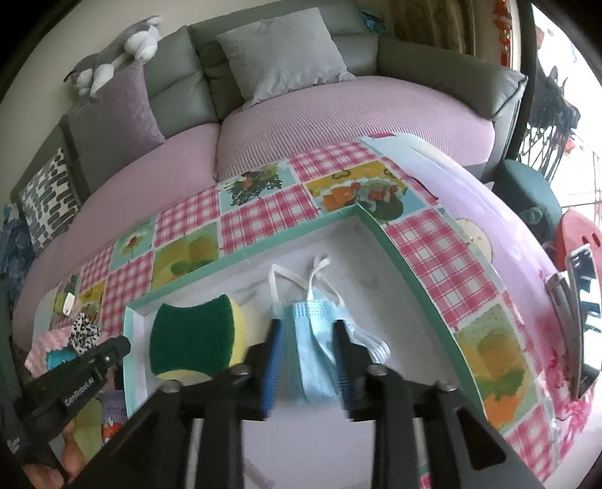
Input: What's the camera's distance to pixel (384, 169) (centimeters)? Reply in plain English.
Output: Estimated at 29.0 cm.
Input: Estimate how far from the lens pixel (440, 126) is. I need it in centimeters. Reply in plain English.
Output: Its depth is about 42.4 cm.
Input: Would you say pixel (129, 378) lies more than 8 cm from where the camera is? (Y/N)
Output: Y
